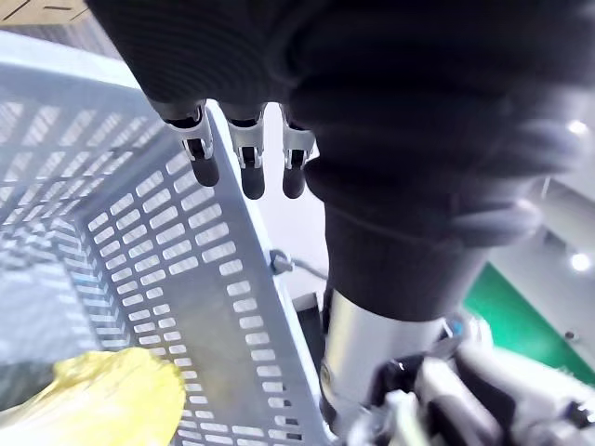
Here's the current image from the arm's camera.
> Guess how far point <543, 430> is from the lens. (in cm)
Somewhere near 8.9 cm.
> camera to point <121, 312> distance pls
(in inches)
The camera is 12.0 in from point <121, 312>.
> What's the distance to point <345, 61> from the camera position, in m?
Close to 0.053 m.
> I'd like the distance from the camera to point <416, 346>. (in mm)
The camera is 109 mm from point <416, 346>.
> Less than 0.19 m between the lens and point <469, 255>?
Yes
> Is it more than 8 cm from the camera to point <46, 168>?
Yes
